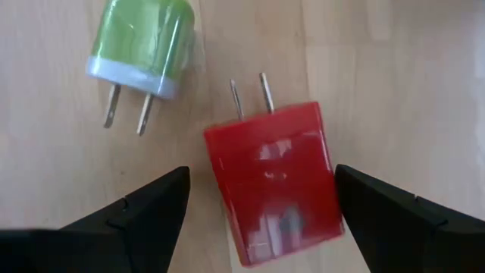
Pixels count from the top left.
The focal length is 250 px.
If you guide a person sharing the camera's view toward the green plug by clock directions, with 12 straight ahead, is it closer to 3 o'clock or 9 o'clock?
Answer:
9 o'clock
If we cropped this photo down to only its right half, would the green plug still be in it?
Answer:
no
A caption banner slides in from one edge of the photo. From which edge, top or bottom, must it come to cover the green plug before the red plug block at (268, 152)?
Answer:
top
